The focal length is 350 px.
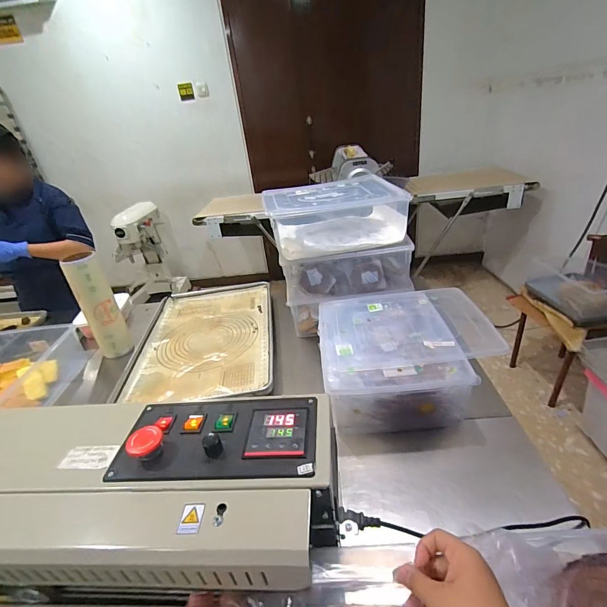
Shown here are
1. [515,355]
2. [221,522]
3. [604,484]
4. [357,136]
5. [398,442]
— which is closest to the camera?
[221,522]

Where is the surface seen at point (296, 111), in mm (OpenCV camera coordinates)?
(-48, -1332, 2444)

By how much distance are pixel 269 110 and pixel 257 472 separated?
2.598 meters

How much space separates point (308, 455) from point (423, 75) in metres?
2.607

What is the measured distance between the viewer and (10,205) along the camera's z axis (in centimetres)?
129.3

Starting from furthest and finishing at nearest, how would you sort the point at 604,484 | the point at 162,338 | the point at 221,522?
1. the point at 604,484
2. the point at 162,338
3. the point at 221,522

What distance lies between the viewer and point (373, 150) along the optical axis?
100.48 inches

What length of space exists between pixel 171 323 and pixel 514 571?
3.523 ft

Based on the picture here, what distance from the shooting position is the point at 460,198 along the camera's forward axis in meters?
1.987

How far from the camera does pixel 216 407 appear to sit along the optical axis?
46.0cm

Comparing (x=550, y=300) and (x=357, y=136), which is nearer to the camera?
(x=550, y=300)

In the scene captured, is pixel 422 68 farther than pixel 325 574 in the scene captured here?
Yes

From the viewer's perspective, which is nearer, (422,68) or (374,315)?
(374,315)

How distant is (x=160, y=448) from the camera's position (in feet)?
1.343

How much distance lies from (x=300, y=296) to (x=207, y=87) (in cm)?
215.0

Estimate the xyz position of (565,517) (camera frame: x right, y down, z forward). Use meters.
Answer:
(0.391, 0.320, 0.526)

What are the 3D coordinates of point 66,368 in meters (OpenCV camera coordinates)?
(-0.691, 0.190, 1.030)

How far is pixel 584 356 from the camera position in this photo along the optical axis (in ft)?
4.464

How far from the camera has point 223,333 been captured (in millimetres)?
1098

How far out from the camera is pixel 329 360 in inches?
28.85

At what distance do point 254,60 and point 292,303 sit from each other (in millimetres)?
2090

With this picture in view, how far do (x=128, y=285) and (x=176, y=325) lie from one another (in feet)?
5.806

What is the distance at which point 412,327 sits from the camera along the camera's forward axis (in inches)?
31.45
